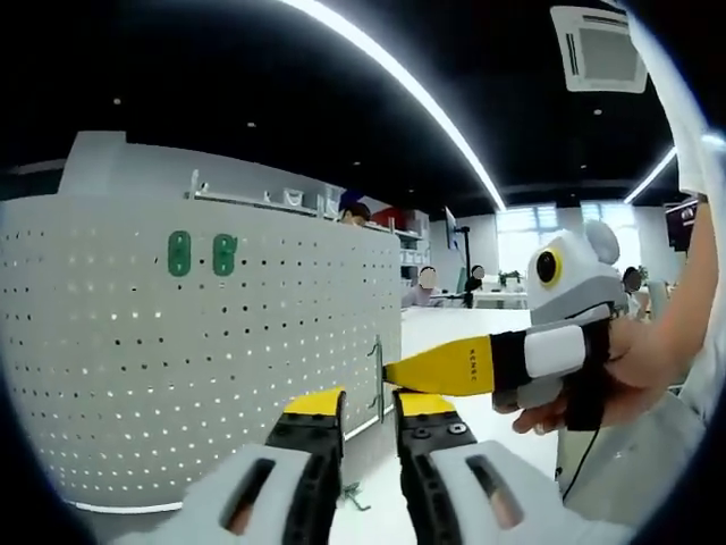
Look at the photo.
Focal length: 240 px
1. Relative to the camera, is the white perforated mounting plate near x=170, y=363 nearer than the white table near x=454, y=329? Answer yes or no.
Yes.
2. depth check: the surface at x=317, y=74 vs the surface at x=410, y=152, which is farther
The surface at x=410, y=152.
3. Please report the distance between the lens and the surface at x=393, y=212. Don't use digits.
Four hundred seventy-eight centimetres.
4. Is the surface at x=553, y=360 more in the foreground than the surface at x=379, y=215? Answer yes or no.
Yes.
